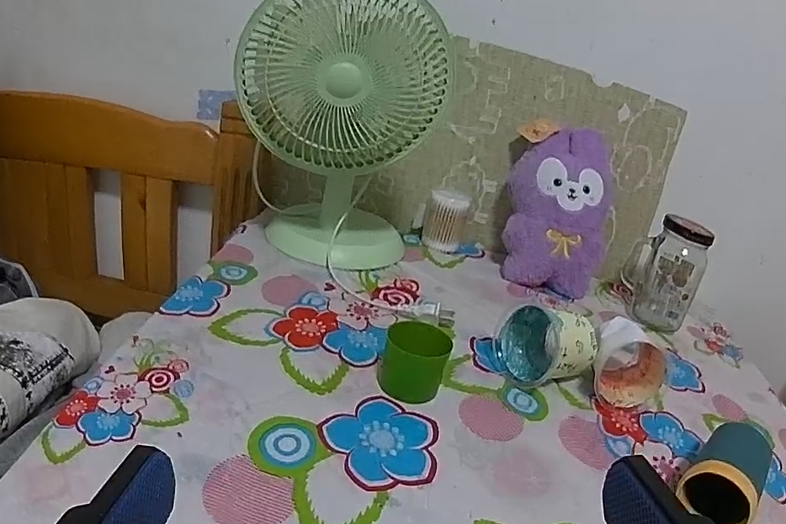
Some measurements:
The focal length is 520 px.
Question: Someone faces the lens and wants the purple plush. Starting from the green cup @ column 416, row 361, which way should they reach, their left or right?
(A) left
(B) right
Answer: (A)

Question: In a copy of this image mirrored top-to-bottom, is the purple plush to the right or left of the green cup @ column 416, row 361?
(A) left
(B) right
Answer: (B)

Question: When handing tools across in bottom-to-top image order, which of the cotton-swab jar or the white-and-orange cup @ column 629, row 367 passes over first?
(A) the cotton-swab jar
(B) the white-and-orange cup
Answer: (B)

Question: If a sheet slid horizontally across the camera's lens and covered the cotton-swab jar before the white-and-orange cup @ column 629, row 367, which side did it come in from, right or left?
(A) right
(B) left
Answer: (B)

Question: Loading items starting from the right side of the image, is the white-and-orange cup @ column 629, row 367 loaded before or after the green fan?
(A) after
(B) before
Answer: (B)

